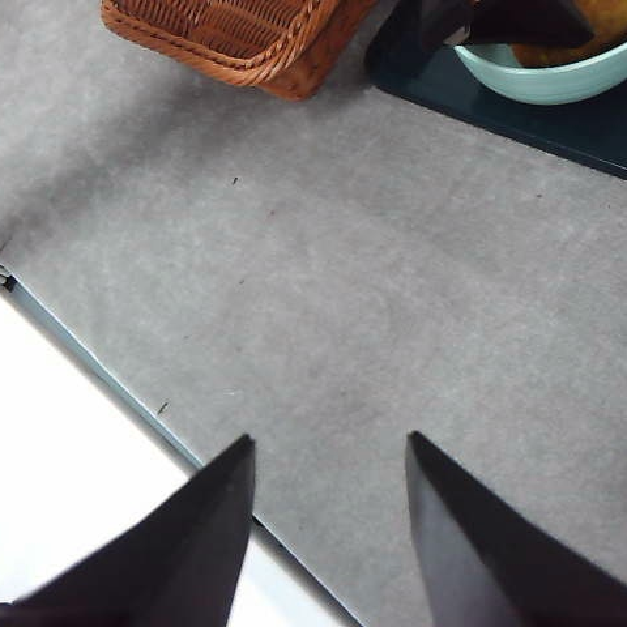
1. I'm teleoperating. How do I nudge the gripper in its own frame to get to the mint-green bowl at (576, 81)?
0.112 metres right, 0.072 metres up, 0.184 metres forward
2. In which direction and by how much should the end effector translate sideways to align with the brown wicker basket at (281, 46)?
0.026 metres left
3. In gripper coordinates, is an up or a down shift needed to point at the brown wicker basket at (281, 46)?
up
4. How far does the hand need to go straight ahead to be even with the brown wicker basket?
roughly 0.258 metres
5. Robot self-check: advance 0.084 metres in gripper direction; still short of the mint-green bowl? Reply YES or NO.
YES
